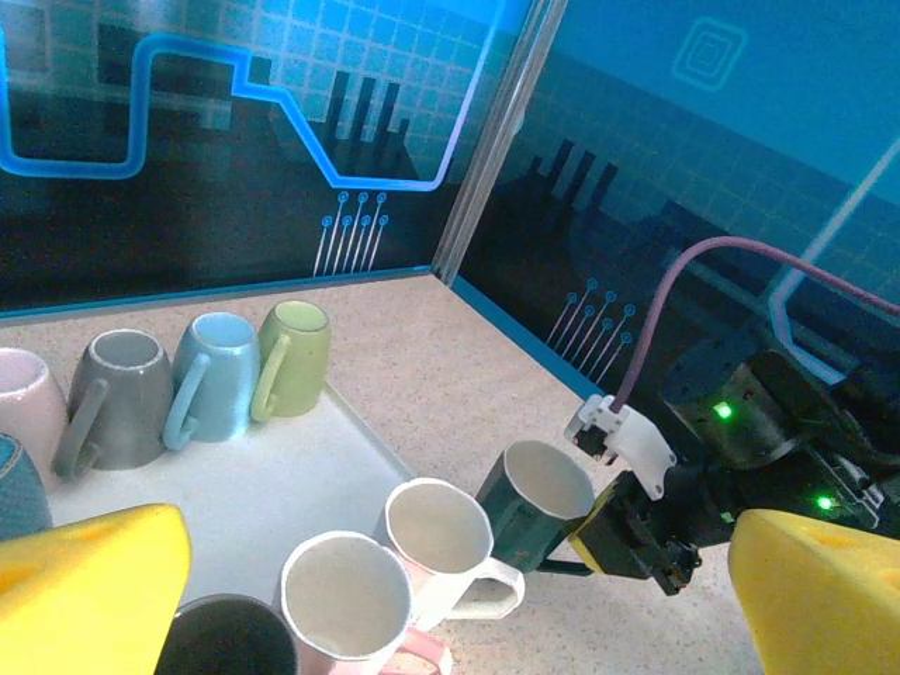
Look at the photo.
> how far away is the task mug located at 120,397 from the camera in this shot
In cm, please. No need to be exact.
Roughly 42 centimetres.
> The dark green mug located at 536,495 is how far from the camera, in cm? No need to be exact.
Around 45 centimetres.
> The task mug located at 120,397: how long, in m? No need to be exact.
Roughly 0.12 metres at its longest.
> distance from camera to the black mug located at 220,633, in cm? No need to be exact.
Close to 31 centimetres.
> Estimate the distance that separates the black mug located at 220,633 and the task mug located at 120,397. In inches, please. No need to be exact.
Somewhere around 8 inches.
